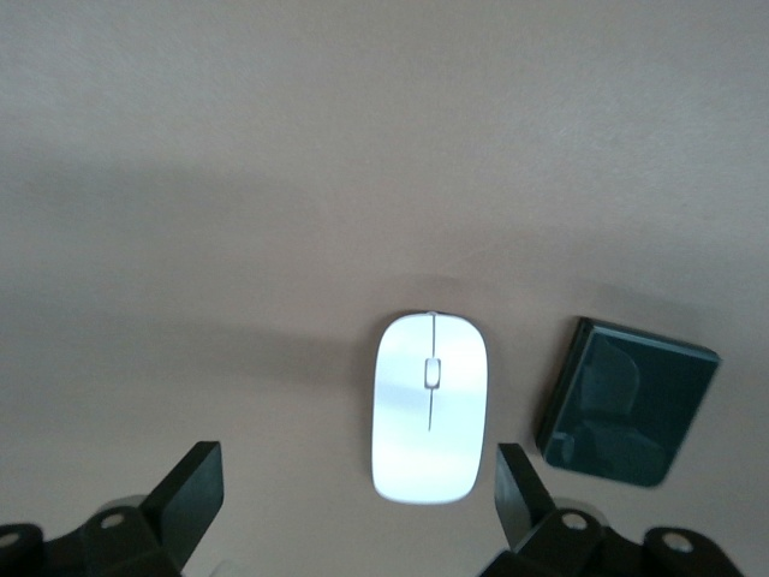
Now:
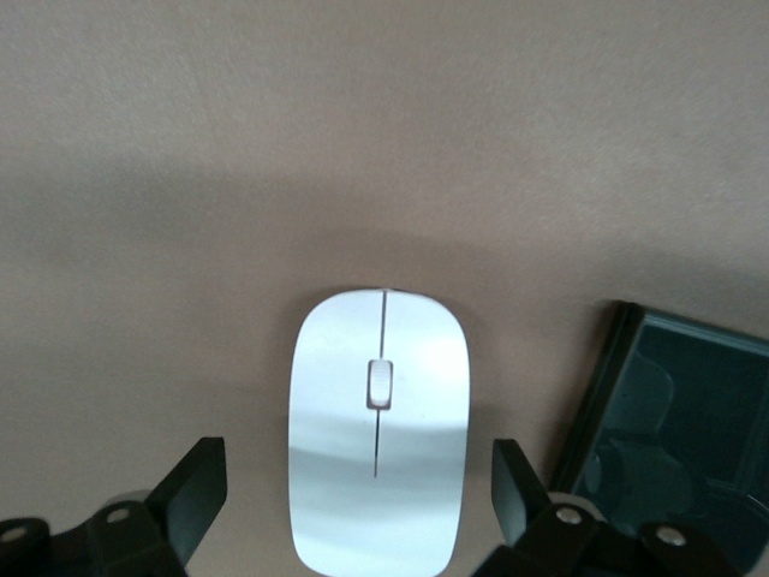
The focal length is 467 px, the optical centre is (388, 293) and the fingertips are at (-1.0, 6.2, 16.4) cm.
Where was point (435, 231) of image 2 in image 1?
[463, 274]
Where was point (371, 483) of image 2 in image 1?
[426, 434]
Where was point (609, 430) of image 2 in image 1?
[582, 410]
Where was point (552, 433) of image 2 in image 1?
[537, 401]
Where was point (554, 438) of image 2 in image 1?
[539, 404]
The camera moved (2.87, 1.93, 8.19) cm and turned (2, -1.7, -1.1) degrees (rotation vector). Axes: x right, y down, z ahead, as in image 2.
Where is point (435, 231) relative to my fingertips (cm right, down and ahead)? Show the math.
Same point in image 1: (463, 274)
Lens distortion: small
Corrected for the turn = (463, 274) rotated by (-2, 1.7, 1.1) degrees = (477, 292)
Parallax in y = 292 - 231 = 61 px
Pixels from centre = 292 - 293 = -1 px
Depth = (focal length * move down - pixels from centre * move ahead) / parallax = (467 * 1.93 - (-1) * 8.19) / 61 = (901.31 - (-8.19)) / 61 = 909.5 / 61 = 14.9 cm
Right of the camera = (x - centre x) * depth / focal length = (435 - 388) * 14.9 / 467 = 1.5 cm
Down from the camera = (y - centre y) * depth / focal length = (231 - 293) * 14.9 / 467 = -2.0 cm
From the fingertips = (right, down, depth) - fingertips = (1.5, -2.0, 14.9) - (-1.0, 6.2, 16.4) = (2.5, -8.2, -1.5) cm
Between the fingers? no
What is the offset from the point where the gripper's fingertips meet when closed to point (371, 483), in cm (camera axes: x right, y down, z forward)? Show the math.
Same point in image 1: (426, 434)
Lens distortion: small
Corrected for the turn = (426, 434) rotated by (-2, 1.7, 1.1) degrees = (438, 453)
Parallax in x = 438 - 371 = 67 px
Pixels from centre = 438 - 388 = 50 px
Depth = (focal length * move right - pixels from centre * move ahead) / parallax = (467 * 2.87 - 50 * 8.19) / 67 = (1340.29 - 409.5) / 67 = 930.79 / 67 = 13.9 cm
Right of the camera = (x - centre x) * depth / focal length = (371 - 388) * 13.9 / 467 = -0.5 cm
Down from the camera = (y - centre y) * depth / focal length = (483 - 293) * 13.9 / 467 = 5.7 cm
From the fingertips = (right, down, depth) - fingertips = (-0.5, 5.7, 13.9) - (-1.0, 6.2, 16.4) = (0.5, -0.5, -2.5) cm
Between the fingers? yes
